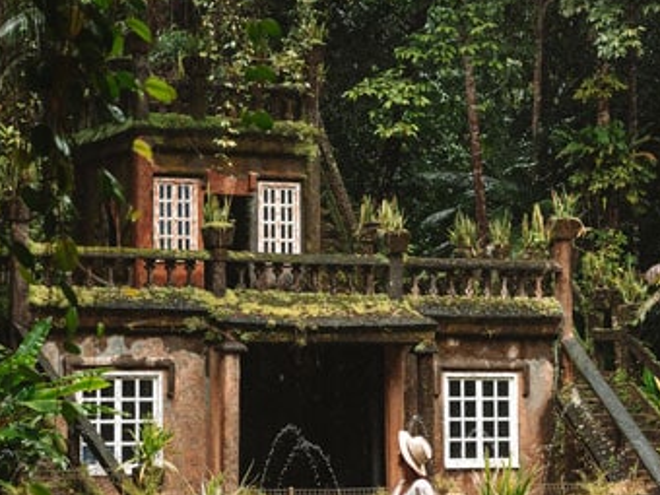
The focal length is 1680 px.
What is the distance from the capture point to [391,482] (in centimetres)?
2540

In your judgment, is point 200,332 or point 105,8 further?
point 200,332

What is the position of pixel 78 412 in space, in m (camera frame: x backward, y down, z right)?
(-15.28, 1.51, -2.30)

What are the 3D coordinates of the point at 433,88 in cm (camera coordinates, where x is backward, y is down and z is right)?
(-3412, -323, 211)

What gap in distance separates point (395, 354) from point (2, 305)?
592 cm

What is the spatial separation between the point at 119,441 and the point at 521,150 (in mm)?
15809

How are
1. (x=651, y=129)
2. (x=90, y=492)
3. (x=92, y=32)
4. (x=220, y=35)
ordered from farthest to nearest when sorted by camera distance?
(x=651, y=129) > (x=220, y=35) > (x=90, y=492) > (x=92, y=32)

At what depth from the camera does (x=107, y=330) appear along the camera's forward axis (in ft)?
78.9

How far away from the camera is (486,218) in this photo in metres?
33.8

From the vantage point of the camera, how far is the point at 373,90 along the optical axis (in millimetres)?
32957

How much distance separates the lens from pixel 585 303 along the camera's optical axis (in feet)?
96.4

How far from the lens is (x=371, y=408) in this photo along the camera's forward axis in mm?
27466

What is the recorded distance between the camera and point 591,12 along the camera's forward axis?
32102 millimetres

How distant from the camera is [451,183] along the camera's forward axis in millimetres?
35802

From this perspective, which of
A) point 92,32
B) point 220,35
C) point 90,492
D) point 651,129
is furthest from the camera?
point 651,129

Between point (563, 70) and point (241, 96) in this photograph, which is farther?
point (563, 70)

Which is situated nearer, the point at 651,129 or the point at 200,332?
the point at 200,332

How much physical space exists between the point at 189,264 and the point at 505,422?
232 inches

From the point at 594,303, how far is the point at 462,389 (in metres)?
3.34

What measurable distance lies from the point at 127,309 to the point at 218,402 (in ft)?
6.21

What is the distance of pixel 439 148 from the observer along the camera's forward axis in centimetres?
3735

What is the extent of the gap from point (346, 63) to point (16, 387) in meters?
21.1

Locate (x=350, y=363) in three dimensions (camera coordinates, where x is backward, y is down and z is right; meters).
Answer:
(-28.03, 1.95, 0.34)
